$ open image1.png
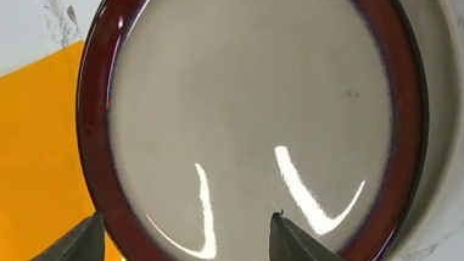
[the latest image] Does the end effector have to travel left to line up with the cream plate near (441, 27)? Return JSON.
{"estimate": false}
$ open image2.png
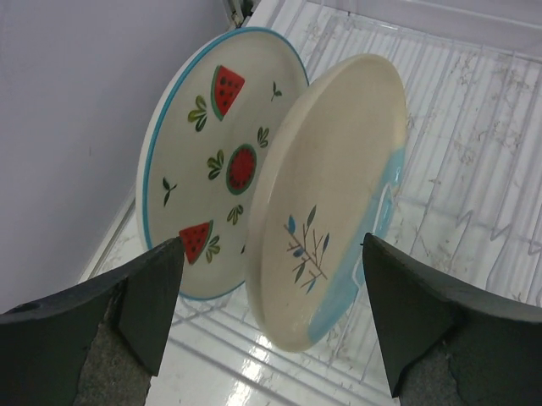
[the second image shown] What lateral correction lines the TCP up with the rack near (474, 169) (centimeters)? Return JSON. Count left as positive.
{"left_cm": -20.4}
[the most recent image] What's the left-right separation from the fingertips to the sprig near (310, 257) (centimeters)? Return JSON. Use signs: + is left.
{"left_cm": -2.4}
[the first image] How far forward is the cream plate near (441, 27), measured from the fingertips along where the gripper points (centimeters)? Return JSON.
{"estimate_cm": 8.7}
